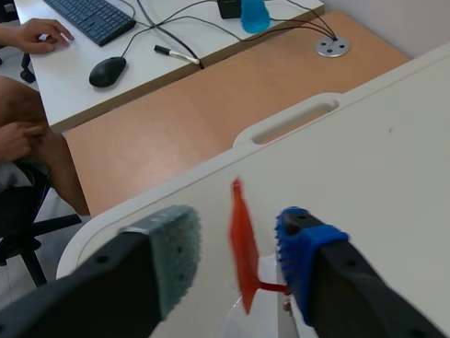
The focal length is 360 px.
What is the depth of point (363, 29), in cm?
81.2
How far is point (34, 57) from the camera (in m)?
0.908
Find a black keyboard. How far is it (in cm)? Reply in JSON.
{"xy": [98, 19], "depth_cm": 94.1}
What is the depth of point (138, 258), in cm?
8.6
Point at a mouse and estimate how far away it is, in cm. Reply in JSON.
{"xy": [106, 73], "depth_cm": 79.2}
